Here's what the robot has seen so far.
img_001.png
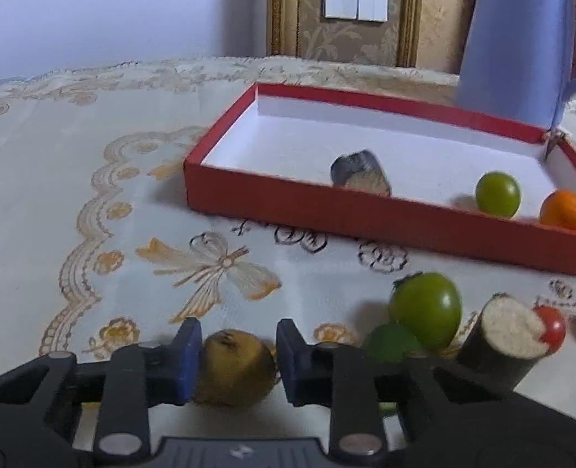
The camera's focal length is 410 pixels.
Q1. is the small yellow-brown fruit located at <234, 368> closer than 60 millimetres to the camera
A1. no

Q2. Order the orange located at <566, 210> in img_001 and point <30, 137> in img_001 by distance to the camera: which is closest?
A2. orange located at <566, 210> in img_001

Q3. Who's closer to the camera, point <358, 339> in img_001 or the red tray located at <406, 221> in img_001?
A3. point <358, 339> in img_001

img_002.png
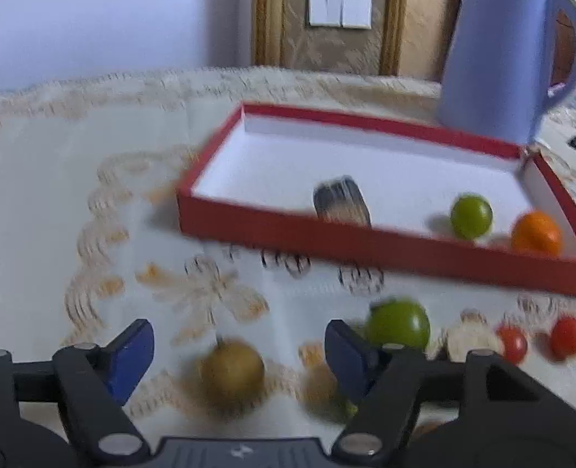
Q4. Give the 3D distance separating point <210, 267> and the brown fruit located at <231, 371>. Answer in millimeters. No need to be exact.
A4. 98

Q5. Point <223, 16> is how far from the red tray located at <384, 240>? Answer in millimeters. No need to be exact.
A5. 814

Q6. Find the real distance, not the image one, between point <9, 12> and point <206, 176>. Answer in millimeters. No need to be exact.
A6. 750

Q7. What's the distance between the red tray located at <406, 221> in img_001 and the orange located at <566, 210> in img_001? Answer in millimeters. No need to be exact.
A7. 125

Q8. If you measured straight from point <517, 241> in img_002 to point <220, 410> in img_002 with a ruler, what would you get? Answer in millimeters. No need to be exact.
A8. 239

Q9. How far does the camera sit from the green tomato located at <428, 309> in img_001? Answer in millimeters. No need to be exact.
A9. 164

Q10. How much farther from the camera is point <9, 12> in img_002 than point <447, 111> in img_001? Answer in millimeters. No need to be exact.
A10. 266

